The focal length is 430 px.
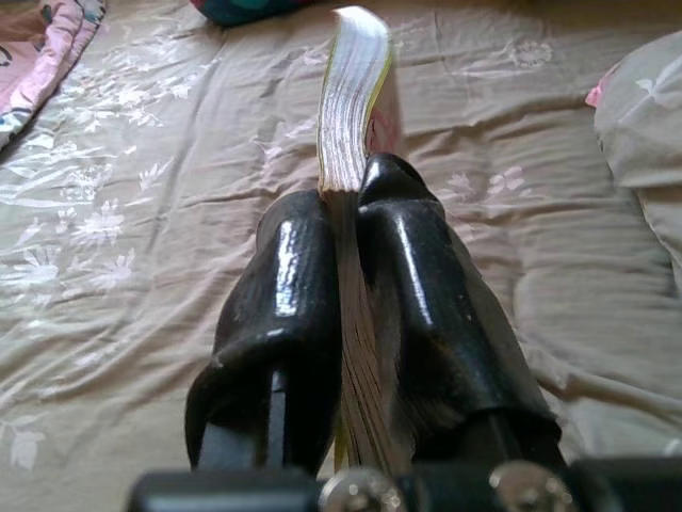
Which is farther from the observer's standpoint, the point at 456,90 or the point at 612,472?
the point at 456,90

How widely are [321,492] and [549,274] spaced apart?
1.389ft

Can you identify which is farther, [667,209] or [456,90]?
[456,90]

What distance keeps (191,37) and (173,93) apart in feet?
0.690

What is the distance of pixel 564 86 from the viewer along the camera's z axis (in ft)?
1.863

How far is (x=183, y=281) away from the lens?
0.502m

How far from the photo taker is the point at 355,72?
0.098 m

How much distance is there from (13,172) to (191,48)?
41.1 centimetres

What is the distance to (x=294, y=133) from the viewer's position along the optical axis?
2.083 ft

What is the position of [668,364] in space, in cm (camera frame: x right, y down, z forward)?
(26.7, 9.0, 33.7)

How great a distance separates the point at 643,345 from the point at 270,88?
63.9 cm

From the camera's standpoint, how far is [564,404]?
0.339m

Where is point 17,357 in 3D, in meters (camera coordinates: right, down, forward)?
(-0.360, 0.119, 0.477)

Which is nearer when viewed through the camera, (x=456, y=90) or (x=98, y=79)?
(x=456, y=90)

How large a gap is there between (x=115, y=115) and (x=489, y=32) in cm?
67.1

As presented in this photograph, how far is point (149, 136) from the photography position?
2.342ft

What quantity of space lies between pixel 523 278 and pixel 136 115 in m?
0.701

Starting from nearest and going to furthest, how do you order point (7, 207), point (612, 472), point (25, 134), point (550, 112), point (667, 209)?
point (612, 472) → point (667, 209) → point (550, 112) → point (7, 207) → point (25, 134)

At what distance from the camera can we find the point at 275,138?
2.093 ft

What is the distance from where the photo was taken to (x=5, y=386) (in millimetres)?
457

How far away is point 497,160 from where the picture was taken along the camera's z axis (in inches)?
20.70

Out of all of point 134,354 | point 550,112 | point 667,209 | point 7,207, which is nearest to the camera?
point 667,209

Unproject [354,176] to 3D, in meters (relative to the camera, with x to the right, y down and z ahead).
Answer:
(0.003, -0.015, 0.082)
